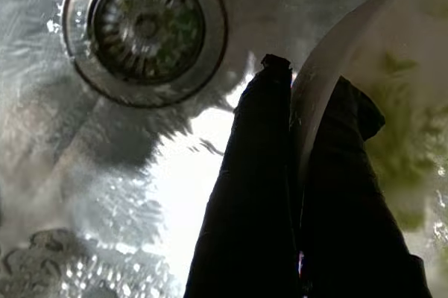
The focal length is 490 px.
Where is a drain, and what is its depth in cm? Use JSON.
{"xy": [144, 17], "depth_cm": 36.0}
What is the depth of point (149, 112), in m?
0.376
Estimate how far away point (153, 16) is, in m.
0.361
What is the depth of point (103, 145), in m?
0.380
